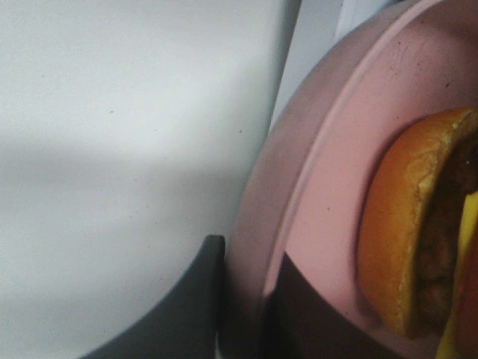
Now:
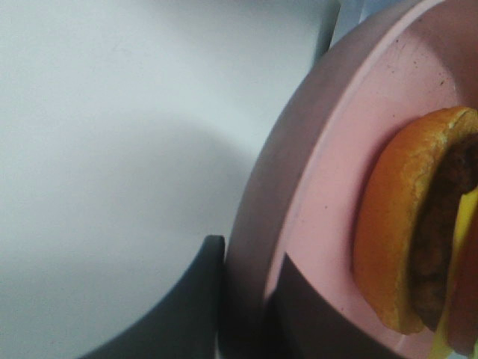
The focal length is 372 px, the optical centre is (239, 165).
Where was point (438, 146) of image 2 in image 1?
moved
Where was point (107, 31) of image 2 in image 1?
out of view
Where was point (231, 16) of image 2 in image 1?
out of view
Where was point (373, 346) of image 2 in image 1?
on the gripper
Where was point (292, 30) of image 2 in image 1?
[199, 13]
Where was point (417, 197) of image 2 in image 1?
moved
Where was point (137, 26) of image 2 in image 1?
out of view
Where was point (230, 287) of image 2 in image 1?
on the gripper
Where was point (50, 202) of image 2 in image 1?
out of view
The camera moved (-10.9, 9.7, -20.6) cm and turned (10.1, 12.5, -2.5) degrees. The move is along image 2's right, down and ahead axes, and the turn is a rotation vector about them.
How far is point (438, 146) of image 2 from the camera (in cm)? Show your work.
Same point in image 1: it moved, so can't triangulate
Depth by eye ≈ 13.2 cm
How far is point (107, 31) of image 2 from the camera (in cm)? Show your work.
Same point in image 1: out of view, so can't triangulate
Depth by eye ≈ 24.5 cm
